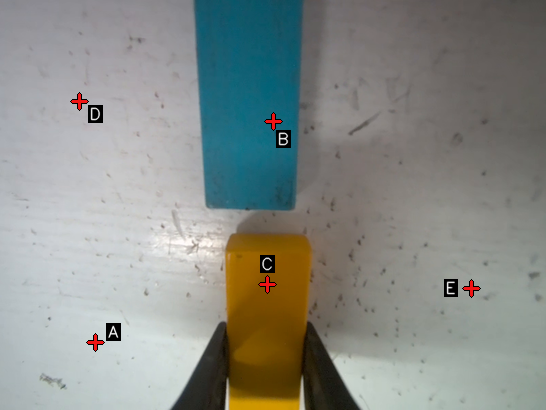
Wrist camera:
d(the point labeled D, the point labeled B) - 73 millimeters
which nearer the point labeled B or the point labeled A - the point labeled B
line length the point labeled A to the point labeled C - 97 millimeters
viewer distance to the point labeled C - 80 millimeters
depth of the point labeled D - 81 millimeters
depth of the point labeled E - 94 millimeters
